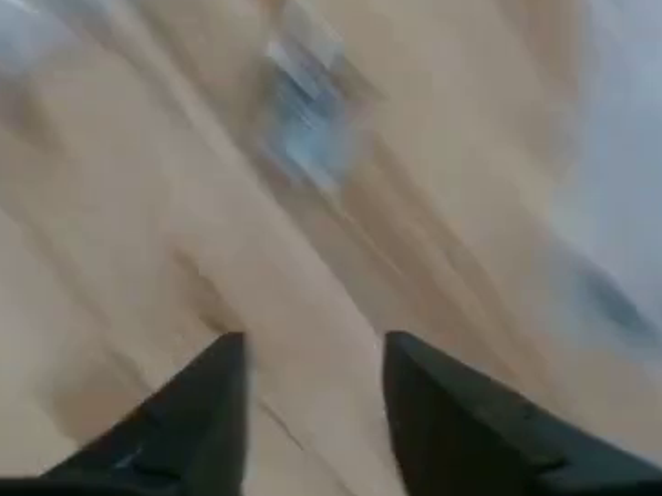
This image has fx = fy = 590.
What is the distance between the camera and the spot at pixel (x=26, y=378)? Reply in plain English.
Estimated at 9.5 inches.
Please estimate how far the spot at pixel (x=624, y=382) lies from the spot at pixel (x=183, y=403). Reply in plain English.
About 10.2 inches, straight-line.
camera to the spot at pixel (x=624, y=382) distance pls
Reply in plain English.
Close to 11.0 inches.
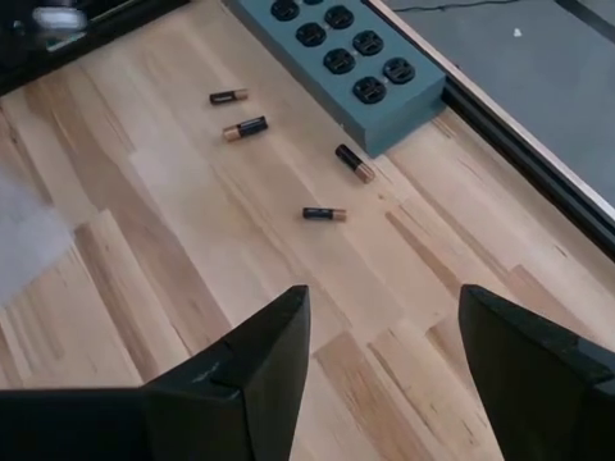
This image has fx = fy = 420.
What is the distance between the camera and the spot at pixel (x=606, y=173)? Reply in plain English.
Estimated at 52.8 inches.
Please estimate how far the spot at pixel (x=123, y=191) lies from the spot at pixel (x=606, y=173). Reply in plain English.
About 60.2 inches, straight-line.
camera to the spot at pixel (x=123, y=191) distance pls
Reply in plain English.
Close to 18.2 inches.
